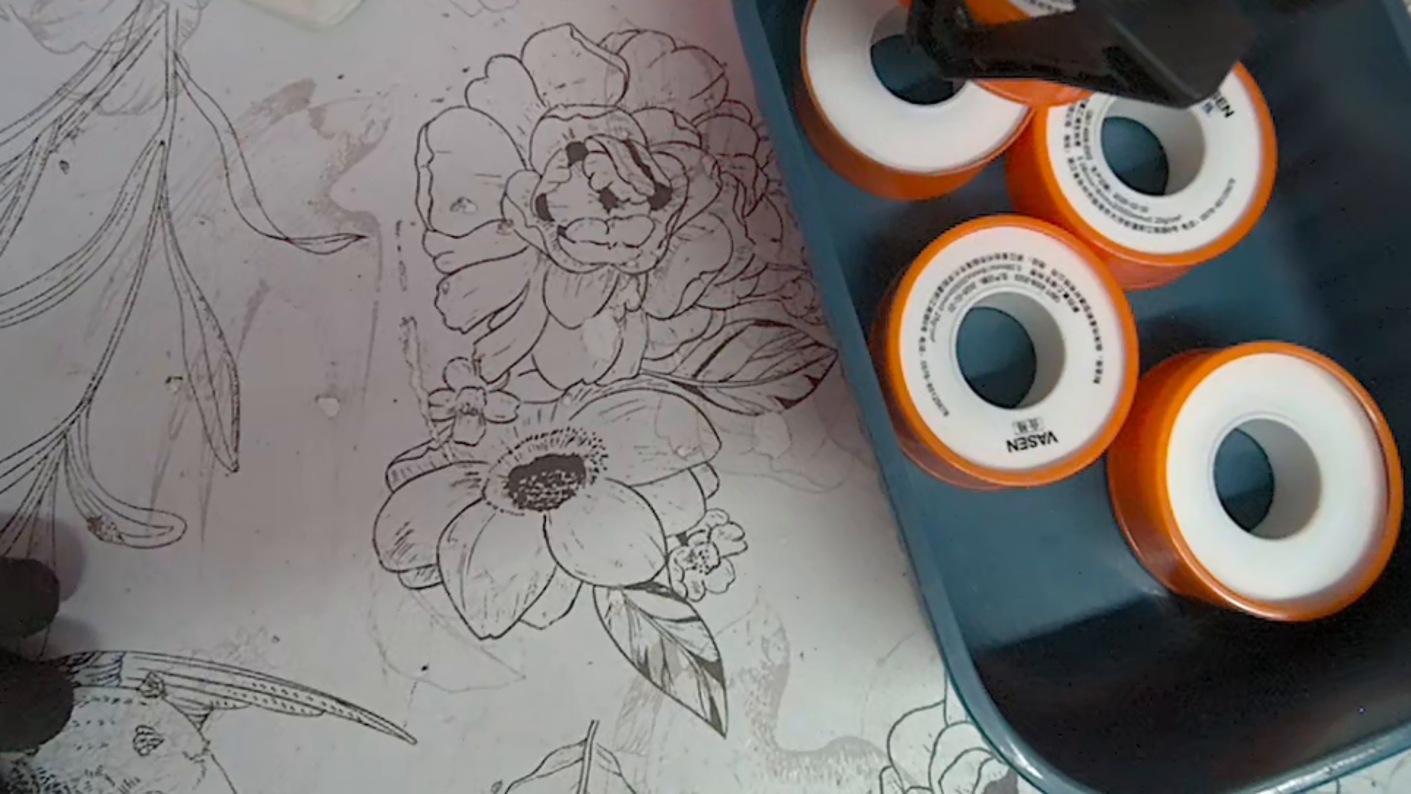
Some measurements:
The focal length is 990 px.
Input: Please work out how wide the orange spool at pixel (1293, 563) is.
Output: 7.6 centimetres.
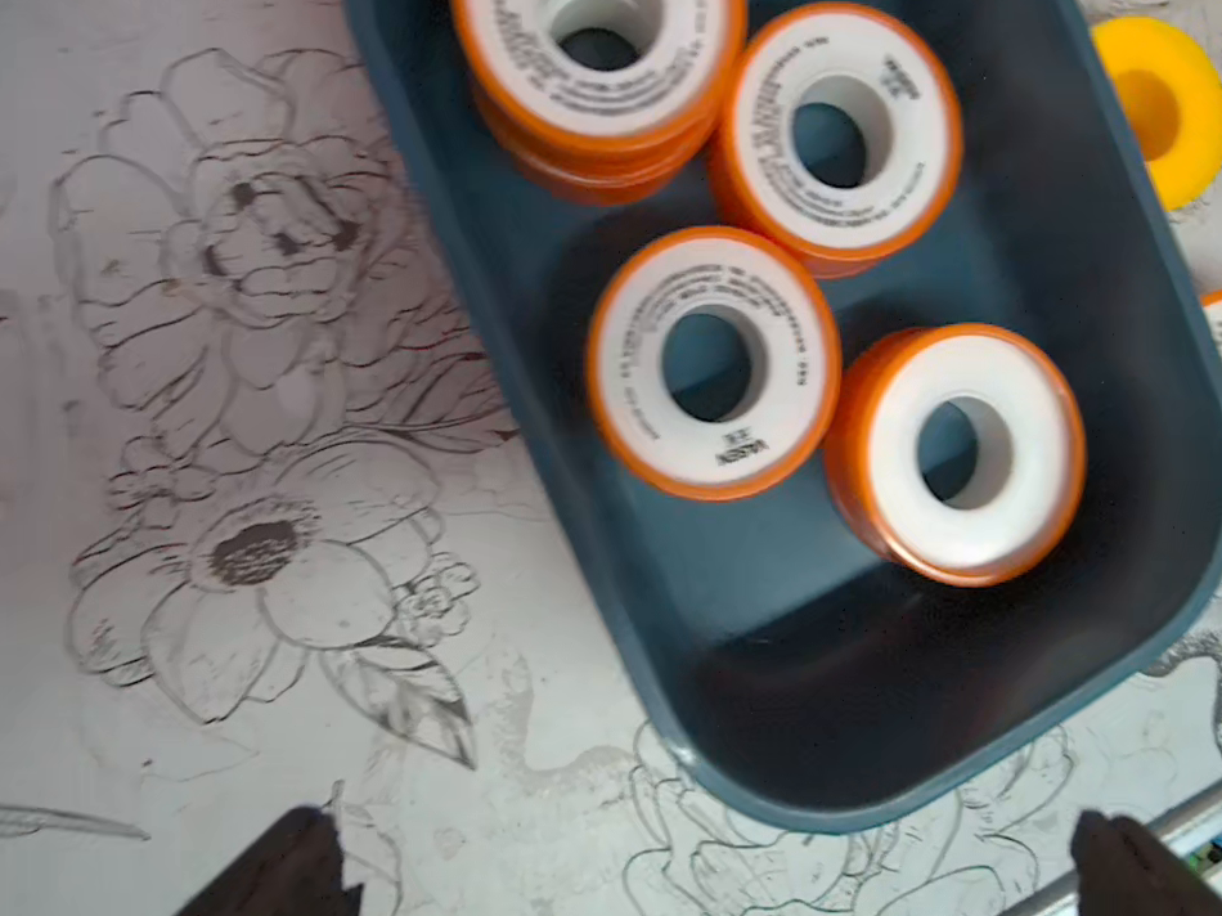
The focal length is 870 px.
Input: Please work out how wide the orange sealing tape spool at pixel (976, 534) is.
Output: 7.5 centimetres.
